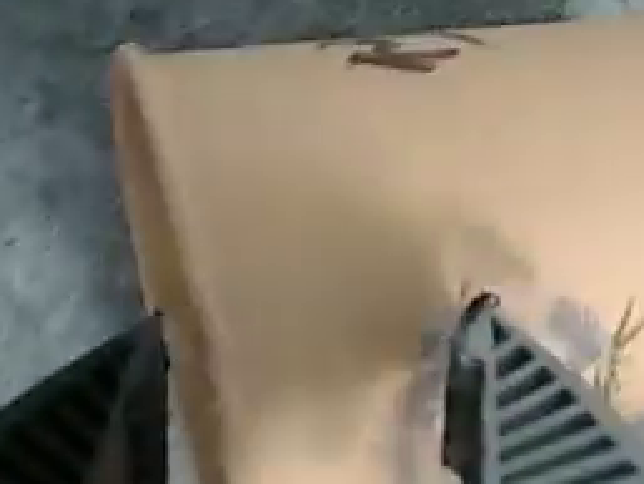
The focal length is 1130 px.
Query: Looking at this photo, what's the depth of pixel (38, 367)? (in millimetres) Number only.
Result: 187
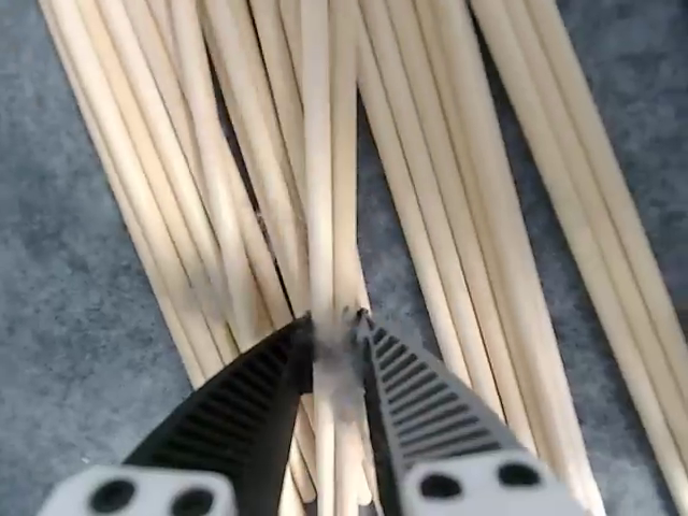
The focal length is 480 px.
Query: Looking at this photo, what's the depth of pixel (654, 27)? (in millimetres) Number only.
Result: 102
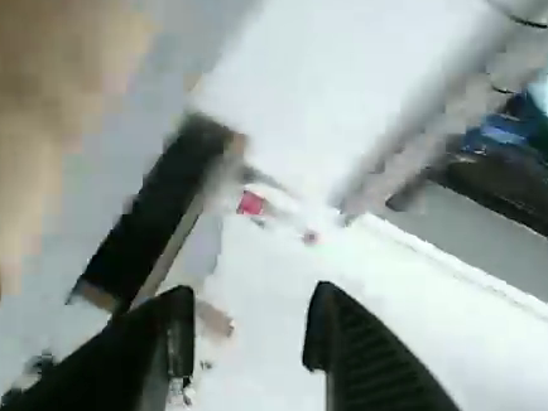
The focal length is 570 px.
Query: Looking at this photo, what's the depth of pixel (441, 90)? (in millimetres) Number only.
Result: 665
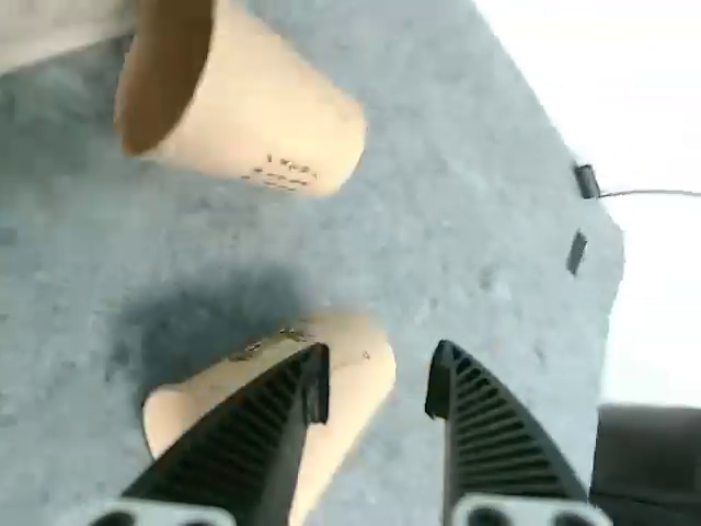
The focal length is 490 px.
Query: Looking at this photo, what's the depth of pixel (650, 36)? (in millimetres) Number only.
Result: 396
